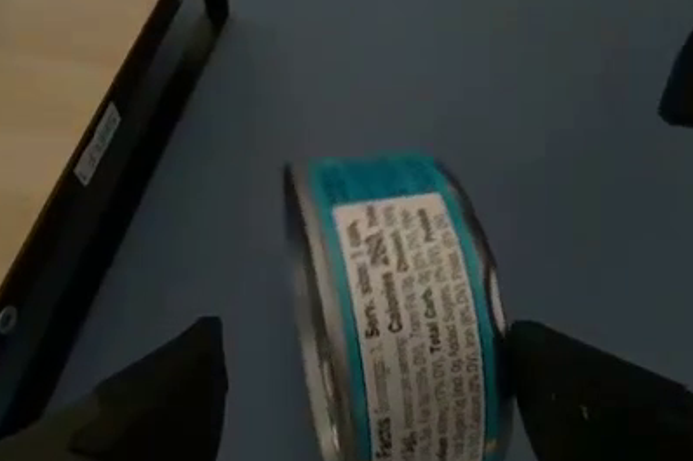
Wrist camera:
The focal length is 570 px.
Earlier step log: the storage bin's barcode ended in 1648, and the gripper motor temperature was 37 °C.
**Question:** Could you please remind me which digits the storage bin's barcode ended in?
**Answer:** The storage bin's barcode ended in 1648.

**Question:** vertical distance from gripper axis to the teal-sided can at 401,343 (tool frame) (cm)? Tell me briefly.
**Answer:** 0.5 centimeters up in the wrist view.

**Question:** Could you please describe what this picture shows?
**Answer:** A short metal can with a teal label and a white nutrition panel sits between the dark fingers of a gripper, with a black-edged, light wood-coloured object at the upper left.

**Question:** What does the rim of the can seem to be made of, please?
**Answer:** Shiny, silvery metal.

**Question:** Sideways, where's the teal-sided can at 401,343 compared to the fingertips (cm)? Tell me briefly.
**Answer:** Estimate: 0.4 centimeters to the right.

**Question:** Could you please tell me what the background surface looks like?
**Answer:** It is a plain, dark blue-grey surface.

